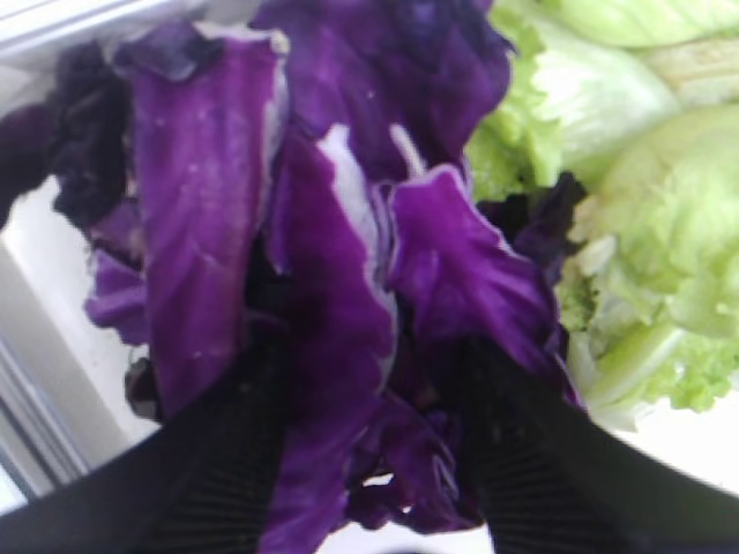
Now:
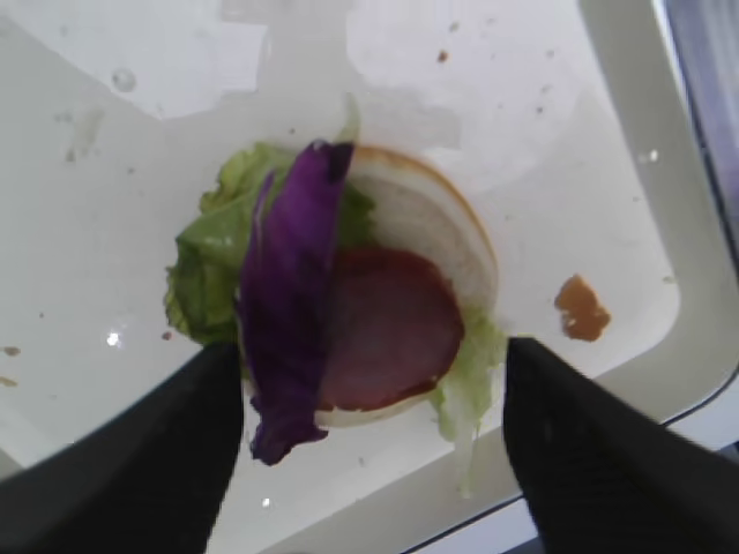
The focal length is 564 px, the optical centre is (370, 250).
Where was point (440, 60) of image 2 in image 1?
out of view
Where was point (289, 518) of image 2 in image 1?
out of view
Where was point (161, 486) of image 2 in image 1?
on the gripper
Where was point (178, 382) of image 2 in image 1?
on the gripper
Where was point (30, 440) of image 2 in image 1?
out of view
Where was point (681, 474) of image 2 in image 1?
on the gripper
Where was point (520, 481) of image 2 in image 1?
on the gripper
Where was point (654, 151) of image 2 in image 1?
out of view
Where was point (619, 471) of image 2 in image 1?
on the gripper
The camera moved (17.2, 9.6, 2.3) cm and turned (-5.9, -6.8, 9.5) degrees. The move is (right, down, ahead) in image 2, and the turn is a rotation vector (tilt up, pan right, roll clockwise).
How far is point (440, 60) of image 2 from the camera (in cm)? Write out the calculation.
Same point in image 1: out of view, so can't triangulate
Estimated depth ≈ 15.8 cm
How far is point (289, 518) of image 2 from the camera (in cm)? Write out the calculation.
Same point in image 1: out of view, so can't triangulate
Estimated depth ≈ 23.1 cm
